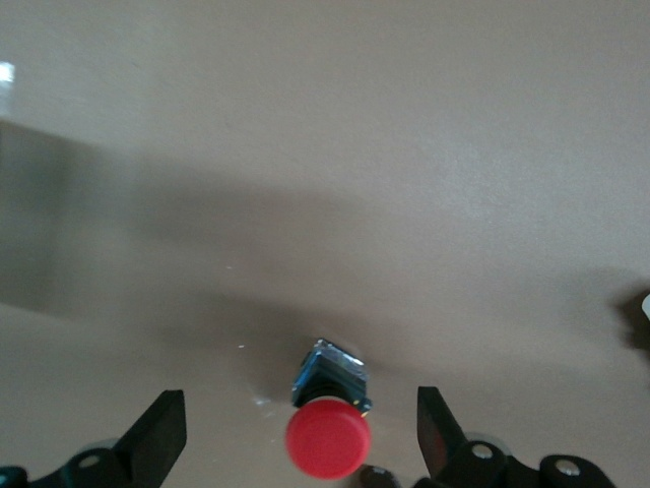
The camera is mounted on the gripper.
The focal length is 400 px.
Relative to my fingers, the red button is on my right.
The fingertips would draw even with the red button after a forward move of 20 mm.
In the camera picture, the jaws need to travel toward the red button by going down.
